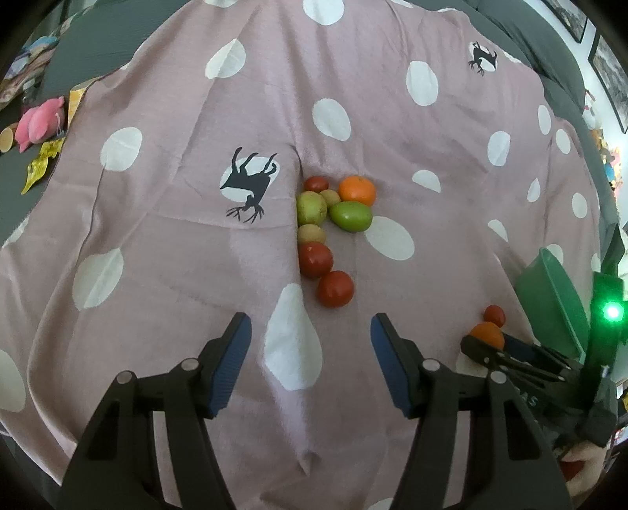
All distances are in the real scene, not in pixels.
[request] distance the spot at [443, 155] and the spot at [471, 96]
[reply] 12.5 centimeters
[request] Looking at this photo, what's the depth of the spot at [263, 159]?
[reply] 26.1 centimeters
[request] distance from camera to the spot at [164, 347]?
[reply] 13.0 centimeters
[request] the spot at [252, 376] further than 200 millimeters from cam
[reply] nope
